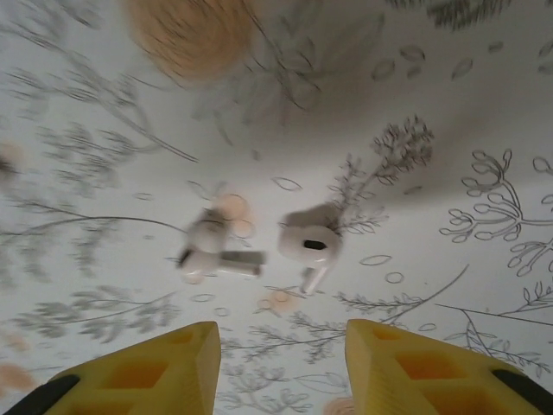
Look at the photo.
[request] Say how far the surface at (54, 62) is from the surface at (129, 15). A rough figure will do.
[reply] 0.03 meters
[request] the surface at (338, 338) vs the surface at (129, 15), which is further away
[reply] The surface at (338, 338)
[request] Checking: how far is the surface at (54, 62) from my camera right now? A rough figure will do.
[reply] 0.11 meters
